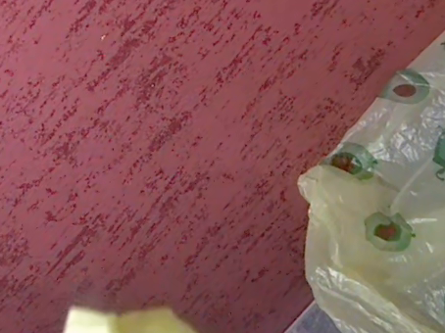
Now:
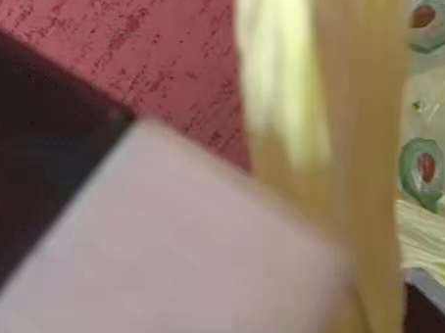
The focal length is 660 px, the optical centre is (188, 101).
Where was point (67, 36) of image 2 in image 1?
[108, 137]
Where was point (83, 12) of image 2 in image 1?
[127, 114]
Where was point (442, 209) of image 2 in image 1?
out of view
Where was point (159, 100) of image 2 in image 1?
[194, 199]
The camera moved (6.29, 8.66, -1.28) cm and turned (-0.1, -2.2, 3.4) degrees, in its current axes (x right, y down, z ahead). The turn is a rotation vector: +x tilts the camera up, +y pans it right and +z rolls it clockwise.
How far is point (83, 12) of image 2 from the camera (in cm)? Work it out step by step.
Match in image 1: (127, 114)
Lens distortion: small, but non-square pixels can throw off triangulation
Depth by eye ~ 59.3 cm
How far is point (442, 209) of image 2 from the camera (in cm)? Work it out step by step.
Match in image 1: out of view, so can't triangulate
Depth by eye ~ 49.5 cm
